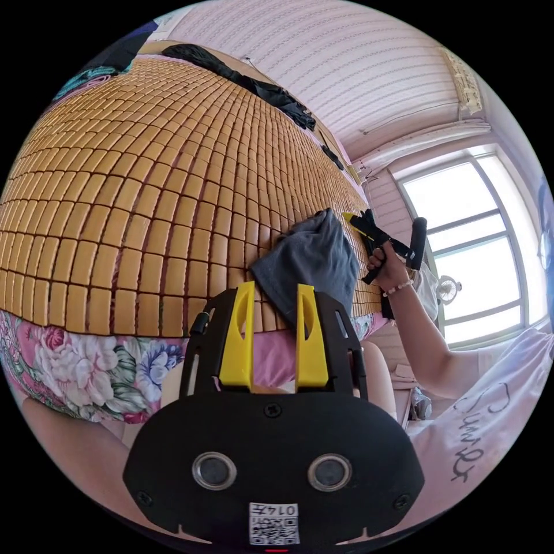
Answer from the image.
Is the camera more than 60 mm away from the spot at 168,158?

Yep

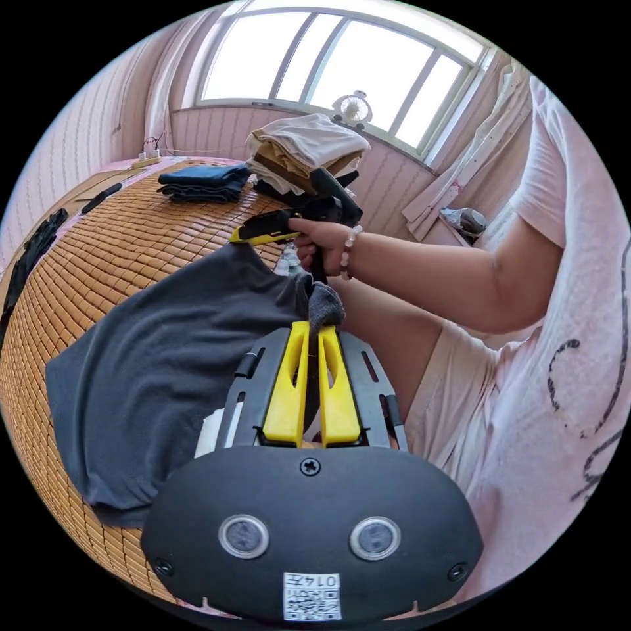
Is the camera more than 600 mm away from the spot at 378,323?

Nope

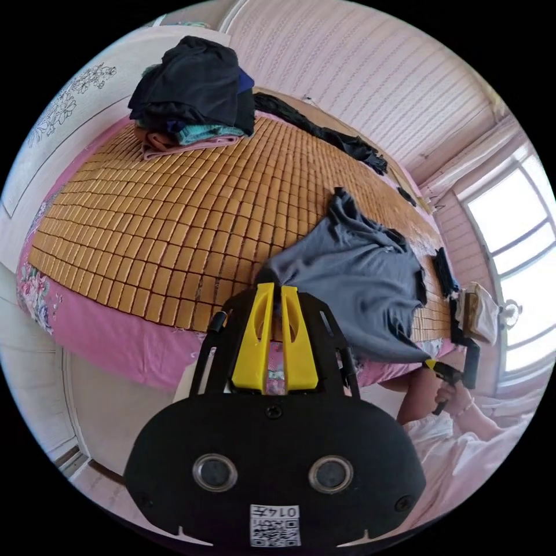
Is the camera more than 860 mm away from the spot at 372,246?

Nope

